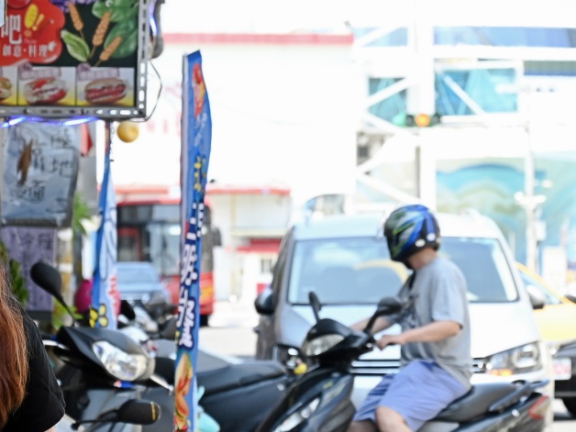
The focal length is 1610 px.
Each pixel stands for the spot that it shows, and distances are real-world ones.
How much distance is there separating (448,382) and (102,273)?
13.0 ft

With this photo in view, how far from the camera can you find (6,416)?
3.15m

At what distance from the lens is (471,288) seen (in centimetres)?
1239

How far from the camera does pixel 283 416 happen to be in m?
8.79

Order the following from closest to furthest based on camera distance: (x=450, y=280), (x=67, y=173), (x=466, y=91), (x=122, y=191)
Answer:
1. (x=450, y=280)
2. (x=67, y=173)
3. (x=122, y=191)
4. (x=466, y=91)

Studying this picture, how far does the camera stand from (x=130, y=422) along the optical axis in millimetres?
5716

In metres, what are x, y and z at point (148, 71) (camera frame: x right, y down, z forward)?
(-0.75, -0.77, 8.57)

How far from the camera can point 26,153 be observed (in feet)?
50.9

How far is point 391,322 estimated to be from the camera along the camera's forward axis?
29.6ft

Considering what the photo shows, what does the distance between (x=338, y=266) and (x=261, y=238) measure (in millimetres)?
52493

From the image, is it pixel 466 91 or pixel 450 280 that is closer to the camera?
pixel 450 280

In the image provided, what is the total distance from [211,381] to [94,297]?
1.49 meters

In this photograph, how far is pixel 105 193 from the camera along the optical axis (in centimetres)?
1152

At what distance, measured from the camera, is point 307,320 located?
12.0 meters

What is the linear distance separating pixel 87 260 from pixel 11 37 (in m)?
21.1

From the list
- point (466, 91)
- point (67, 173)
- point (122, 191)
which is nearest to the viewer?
point (67, 173)

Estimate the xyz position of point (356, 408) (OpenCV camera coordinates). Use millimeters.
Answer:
(380, 1070, 9061)

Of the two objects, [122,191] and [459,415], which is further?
[122,191]

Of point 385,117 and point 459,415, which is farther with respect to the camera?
point 385,117

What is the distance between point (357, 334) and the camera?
887 centimetres

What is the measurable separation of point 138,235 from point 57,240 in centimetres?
2528

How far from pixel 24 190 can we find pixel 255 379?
205 inches

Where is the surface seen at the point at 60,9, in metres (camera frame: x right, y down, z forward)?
(-1.18, -1.07, 8.30)
